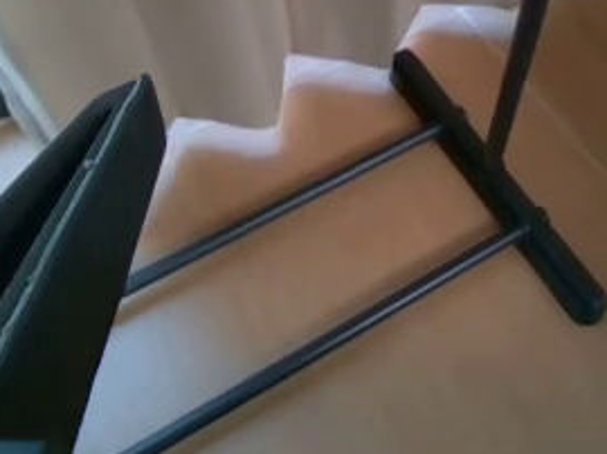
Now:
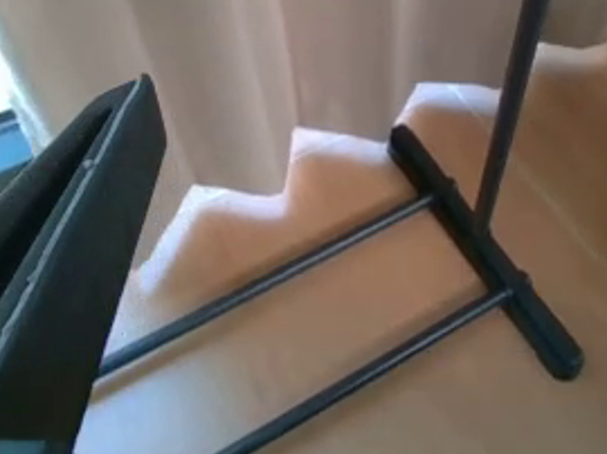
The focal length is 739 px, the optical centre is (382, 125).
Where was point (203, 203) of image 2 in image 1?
[187, 135]
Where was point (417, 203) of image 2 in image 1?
[422, 134]
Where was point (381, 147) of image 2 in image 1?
[382, 73]
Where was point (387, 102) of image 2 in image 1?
[390, 32]
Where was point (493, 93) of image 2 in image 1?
[506, 17]
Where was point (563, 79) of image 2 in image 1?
[581, 0]
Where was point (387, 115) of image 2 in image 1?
[390, 43]
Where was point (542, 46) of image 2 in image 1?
out of view
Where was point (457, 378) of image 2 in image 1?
[467, 323]
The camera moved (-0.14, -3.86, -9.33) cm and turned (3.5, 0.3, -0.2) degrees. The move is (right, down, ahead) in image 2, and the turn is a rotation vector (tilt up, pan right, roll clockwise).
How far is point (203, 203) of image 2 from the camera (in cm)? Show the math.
Match in image 1: (187, 135)
Lens distortion: small
Without the rotation = (187, 135) rotated by (-3.5, -0.3, 0.2) degrees = (182, 180)
Parallax in y = 180 - 203 = -23 px
Pixels from centre = 180 - 125 = 55 px
Depth = (focal length × move down - pixels from centre × move ahead) / parallax = (739 × (-3.86) - 55 × (-9.33)) / (-23) = (-2852.54 - (-513.15)) / (-23) = -2339.39 / (-23) = 101.7 cm
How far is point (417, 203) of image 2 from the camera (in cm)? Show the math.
Match in image 1: (422, 134)
Lens distortion: small
Without the rotation = (422, 134) rotated by (-3.5, -0.3, 0.2) degrees = (418, 179)
Parallax in y = 179 - 203 = -24 px
Pixels from centre = 179 - 125 = 54 px
Depth = (focal length × move down - pixels from centre × move ahead) / parallax = (739 × (-3.86) - 54 × (-9.33)) / (-24) = (-2852.54 - (-503.82)) / (-24) = -2348.72 / (-24) = 97.9 cm
